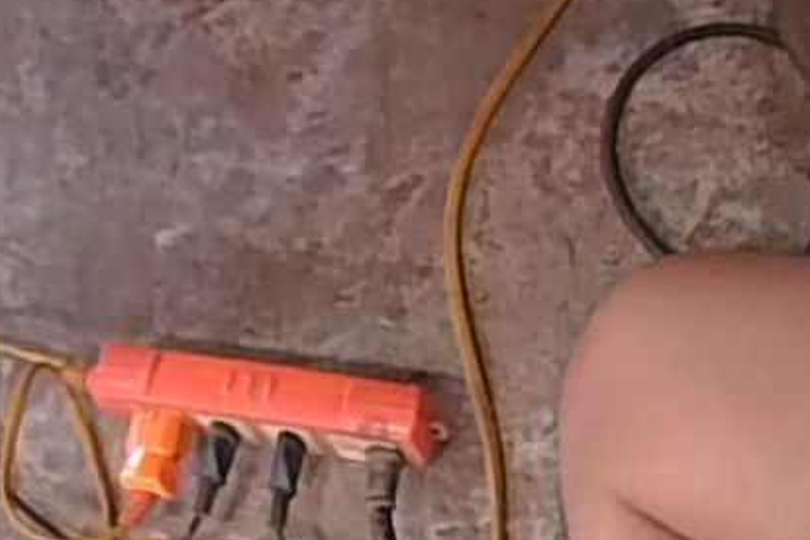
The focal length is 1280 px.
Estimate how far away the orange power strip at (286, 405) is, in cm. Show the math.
Edge pixels: (89, 373), (444, 428)
Actual size ≈ 21.0 cm
Apparent size = √((444 − 89)² + (428 − 373)²) = 359 px
Distance = focal length × actual size ÷ apparent size = 1280 × 21.0 ÷ 359 = 74.9 cm
